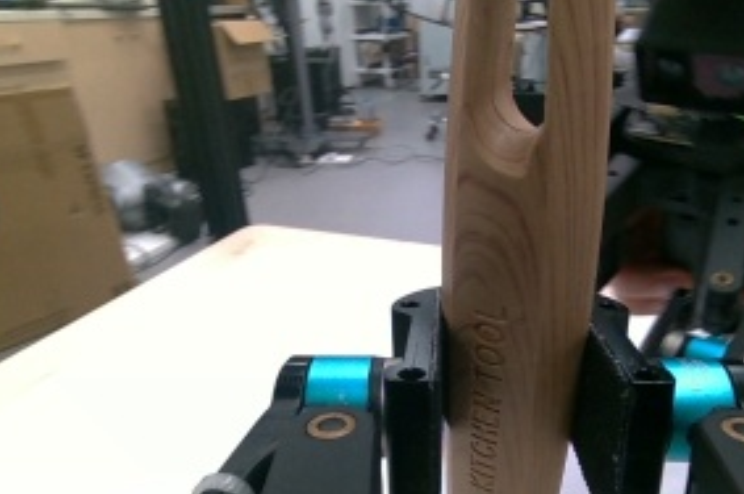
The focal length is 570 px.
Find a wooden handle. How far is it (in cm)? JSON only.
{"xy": [524, 172], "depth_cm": 7.8}
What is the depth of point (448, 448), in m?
0.101
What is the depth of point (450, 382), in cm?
9.3
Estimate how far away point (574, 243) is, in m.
0.081
